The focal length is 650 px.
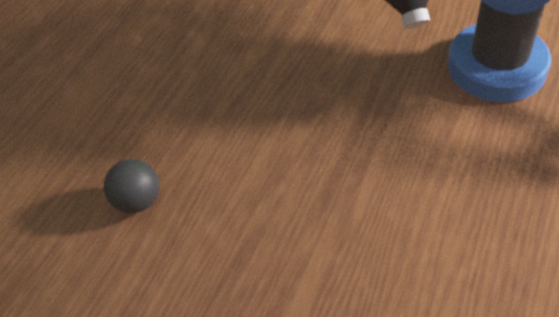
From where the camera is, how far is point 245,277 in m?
0.754

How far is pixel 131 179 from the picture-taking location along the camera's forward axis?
77.9cm

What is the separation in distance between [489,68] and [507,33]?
0.067m

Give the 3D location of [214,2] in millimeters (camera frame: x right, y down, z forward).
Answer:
(-107, -257, 1089)

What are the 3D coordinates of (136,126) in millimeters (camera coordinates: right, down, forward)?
(-199, -44, 921)

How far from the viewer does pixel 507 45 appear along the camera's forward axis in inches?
33.61

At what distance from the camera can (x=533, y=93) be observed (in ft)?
2.944

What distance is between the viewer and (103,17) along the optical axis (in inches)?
42.67

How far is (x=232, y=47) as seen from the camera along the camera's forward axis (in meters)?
1.014

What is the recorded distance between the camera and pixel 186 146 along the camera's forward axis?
2.920ft

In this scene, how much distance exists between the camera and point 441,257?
2.458 feet
